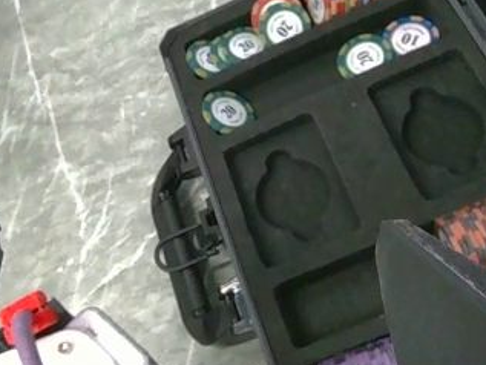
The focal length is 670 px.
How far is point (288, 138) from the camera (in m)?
0.465
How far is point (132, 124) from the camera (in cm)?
56.8
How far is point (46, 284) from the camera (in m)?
0.531
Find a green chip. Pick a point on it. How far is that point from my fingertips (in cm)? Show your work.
Where the fingertips would meet: at (184, 234), depth ≈ 14.9 cm
Green chip: at (367, 52), depth ≈ 48.1 cm
Forward = object depth - fingertip depth = 48.1 - 14.9 = 33.2 cm
Right of the fingertips ≈ 12.0 cm
Down from the fingertips ≈ -8.9 cm
Distance = √(forward² + right² + down²) = √(33.2² + 12.0² + (-8.9)²) = 36.4 cm
